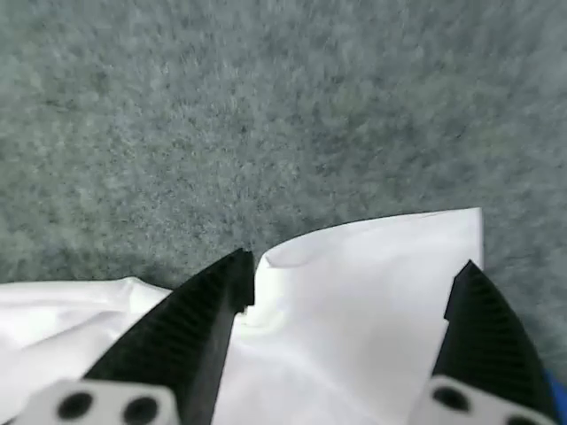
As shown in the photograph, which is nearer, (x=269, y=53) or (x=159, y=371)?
(x=159, y=371)

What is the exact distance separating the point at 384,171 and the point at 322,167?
0.029 meters

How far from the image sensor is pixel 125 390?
7.6cm

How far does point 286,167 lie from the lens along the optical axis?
0.174m

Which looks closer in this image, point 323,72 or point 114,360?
point 114,360

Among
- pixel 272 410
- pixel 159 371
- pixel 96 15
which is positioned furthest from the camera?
pixel 272 410

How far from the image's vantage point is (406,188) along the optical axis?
184mm

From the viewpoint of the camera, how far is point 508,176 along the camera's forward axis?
0.618 feet

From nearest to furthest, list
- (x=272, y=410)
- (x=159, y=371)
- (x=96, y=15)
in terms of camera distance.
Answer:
(x=159, y=371) < (x=96, y=15) < (x=272, y=410)

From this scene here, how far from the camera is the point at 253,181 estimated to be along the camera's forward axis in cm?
17.2

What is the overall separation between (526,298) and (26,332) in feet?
0.767

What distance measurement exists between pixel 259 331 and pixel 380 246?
0.220ft

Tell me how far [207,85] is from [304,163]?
0.168 ft

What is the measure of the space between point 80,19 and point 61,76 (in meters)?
0.023

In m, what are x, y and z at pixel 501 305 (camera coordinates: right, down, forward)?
(0.057, 0.025, 0.103)

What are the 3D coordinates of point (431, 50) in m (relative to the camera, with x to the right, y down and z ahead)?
(0.064, -0.066, 0.171)

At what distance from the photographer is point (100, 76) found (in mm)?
158

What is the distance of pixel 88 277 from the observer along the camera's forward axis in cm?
17.3

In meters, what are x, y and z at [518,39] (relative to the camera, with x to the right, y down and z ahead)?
(0.104, -0.072, 0.174)

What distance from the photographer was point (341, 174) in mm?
179

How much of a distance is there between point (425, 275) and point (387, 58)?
0.098 m

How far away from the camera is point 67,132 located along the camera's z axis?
0.529 ft

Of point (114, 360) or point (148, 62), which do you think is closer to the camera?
point (114, 360)
